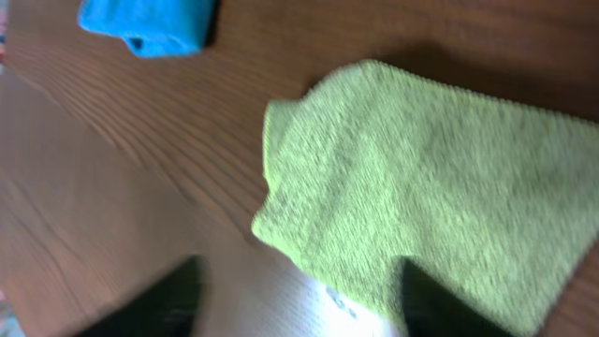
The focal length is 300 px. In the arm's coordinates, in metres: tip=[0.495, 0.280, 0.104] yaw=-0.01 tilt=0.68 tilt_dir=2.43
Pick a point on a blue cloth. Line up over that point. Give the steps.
Blue cloth: pixel (161, 26)
Where the gripper would land: (373, 233)
Offset right in the picture ≈ -0.184 m
Offset up in the picture ≈ 0.152 m
Picture right, in the arm's axes = (cos(yaw), sin(yaw)) = (cos(-0.01), sin(-0.01)) = (1.000, -0.010)
Picture up, in the arm's axes = (-sin(yaw), cos(yaw)) = (0.010, 1.000)
Move = offset right × picture right + offset up × picture up = -0.184 × (1.000, -0.010) + 0.152 × (0.010, 1.000) = (-0.182, 0.154) m
Target = tip + move = (0.495, 0.280) + (-0.182, 0.154) = (0.313, 0.434) m
Length of the move = √((-0.182)² + 0.154²) = 0.238 m
Lined up to begin with (within 0.02 m)? 0.238 ≥ 0.02, so no
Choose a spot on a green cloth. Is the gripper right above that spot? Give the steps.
Green cloth: pixel (435, 174)
Where the gripper would land: (373, 233)
Offset right in the picture ≈ 0.031 m
Offset up in the picture ≈ 0.031 m
Picture right, in the arm's axes = (cos(yaw), sin(yaw)) = (cos(-0.01), sin(-0.01)) = (1.000, -0.010)
Picture up, in the arm's axes = (-sin(yaw), cos(yaw)) = (0.010, 1.000)
Move = offset right × picture right + offset up × picture up = 0.031 × (1.000, -0.010) + 0.031 × (0.010, 1.000) = (0.031, 0.031) m
Target = tip + move = (0.495, 0.280) + (0.031, 0.031) = (0.526, 0.311) m
Length of the move = √(0.031² + 0.031²) = 0.044 m
Lined up (within 0.02 m)? 0.044 ≥ 0.02, so no
